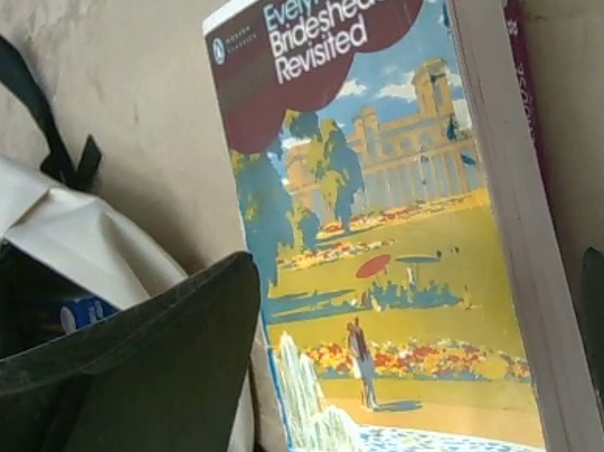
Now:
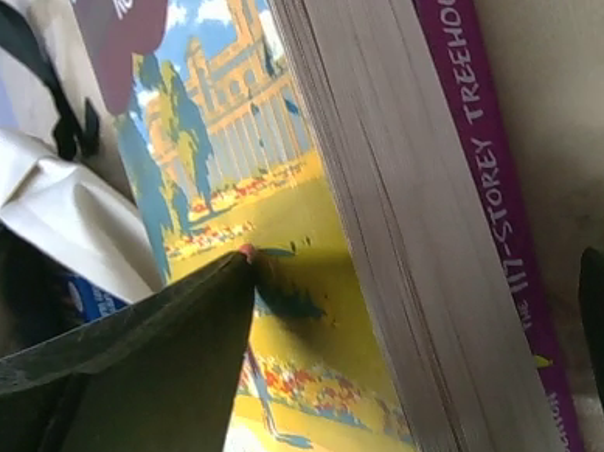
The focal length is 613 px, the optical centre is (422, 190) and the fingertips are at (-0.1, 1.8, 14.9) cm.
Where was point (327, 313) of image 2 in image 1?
[464, 299]
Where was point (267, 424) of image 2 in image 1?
[366, 399]
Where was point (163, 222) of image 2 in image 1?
[283, 240]
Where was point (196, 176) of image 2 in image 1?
[337, 204]
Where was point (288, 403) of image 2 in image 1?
[399, 376]
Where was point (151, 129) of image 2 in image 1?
[290, 167]
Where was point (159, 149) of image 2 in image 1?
[295, 183]
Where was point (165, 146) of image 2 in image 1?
[304, 181]
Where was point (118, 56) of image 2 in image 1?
[267, 110]
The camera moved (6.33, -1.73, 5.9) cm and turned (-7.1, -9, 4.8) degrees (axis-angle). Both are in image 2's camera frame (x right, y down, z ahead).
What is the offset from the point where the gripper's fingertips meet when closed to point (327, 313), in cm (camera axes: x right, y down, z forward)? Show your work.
Same point in image 1: (464, 299)
Lens distortion: small
With the camera's turn undone = (464, 299) rotated by (7.1, 9, -4.8) degrees = (567, 216)
Parallax in x = 567 - 327 = 240 px
Pixels from centre = 567 - 422 = 145 px
Depth = (focal length * move right - pixels from centre * move ahead) / parallax = (613 * 6.33 - 145 * 5.9) / 240 = (3880.29 - 855.5) / 240 = 3024.79 / 240 = 12.6 cm
Right of the camera = (x - centre x) * depth / focal length = (327 - 422) * 12.6 / 613 = -2.0 cm
Down from the camera = (y - centre y) * depth / focal length = (313 - 190) * 12.6 / 613 = 2.5 cm
From the fingertips = (right, down, depth) - fingertips = (-2.0, 2.5, 12.6) - (-0.1, 1.8, 14.9) = (-1.9, 0.7, -2.3) cm
Between the fingers? maybe
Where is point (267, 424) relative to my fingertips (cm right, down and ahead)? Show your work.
Same point in image 1: (366, 399)
Lens distortion: small
With the camera's turn undone = (366, 399) rotated by (7.1, 9, -4.8) degrees = (477, 317)
Parallax in x = 477 - 267 = 210 px
Pixels from centre = 477 - 422 = 55 px
Depth = (focal length * move right - pixels from centre * move ahead) / parallax = (613 * 6.33 - 55 * 5.9) / 210 = (3880.29 - 324.5) / 210 = 3555.79 / 210 = 16.9 cm
Right of the camera = (x - centre x) * depth / focal length = (267 - 422) * 16.9 / 613 = -4.3 cm
Down from the camera = (y - centre y) * depth / focal length = (424 - 190) * 16.9 / 613 = 6.5 cm
From the fingertips = (right, down, depth) - fingertips = (-4.3, 6.5, 16.9) - (-0.1, 1.8, 14.9) = (-4.2, 4.7, 2.0) cm
Between the fingers? no
